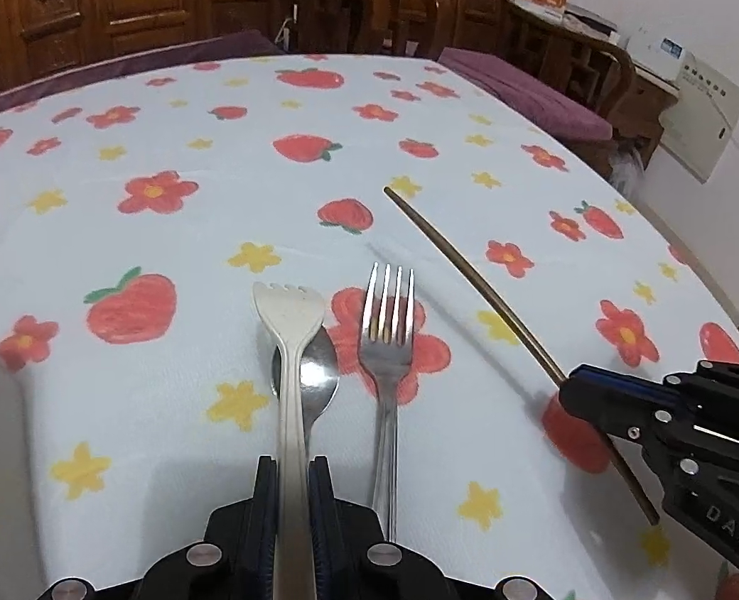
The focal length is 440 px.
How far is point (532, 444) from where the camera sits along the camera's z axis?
0.622 ft

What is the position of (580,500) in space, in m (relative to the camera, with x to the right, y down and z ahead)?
(0.104, 0.088, 0.174)

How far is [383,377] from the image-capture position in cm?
19.6

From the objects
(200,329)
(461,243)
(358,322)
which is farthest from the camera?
(461,243)

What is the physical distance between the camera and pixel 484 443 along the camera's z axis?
0.185 metres

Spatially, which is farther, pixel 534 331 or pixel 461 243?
pixel 461 243

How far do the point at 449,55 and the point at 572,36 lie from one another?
1.373ft

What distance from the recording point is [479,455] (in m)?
0.180

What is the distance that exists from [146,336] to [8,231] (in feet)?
0.517

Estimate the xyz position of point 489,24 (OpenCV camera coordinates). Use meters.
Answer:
(0.454, -0.958, 1.258)

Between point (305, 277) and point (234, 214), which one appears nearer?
point (305, 277)

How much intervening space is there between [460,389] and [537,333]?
70 mm

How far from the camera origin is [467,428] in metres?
0.189

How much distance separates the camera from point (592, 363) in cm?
23.5

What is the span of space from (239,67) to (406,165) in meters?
0.287

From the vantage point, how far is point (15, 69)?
708mm

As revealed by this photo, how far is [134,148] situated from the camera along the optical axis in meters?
0.306

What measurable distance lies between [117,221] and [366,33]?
1.896 ft

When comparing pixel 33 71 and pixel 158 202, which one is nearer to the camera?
pixel 158 202

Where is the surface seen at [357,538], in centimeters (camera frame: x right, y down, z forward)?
(-0.1, 5.0, 8.3)

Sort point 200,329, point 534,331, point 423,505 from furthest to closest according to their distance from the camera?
point 534,331 > point 200,329 > point 423,505

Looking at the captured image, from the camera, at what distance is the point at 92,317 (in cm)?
18.8

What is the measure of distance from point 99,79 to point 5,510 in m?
0.944
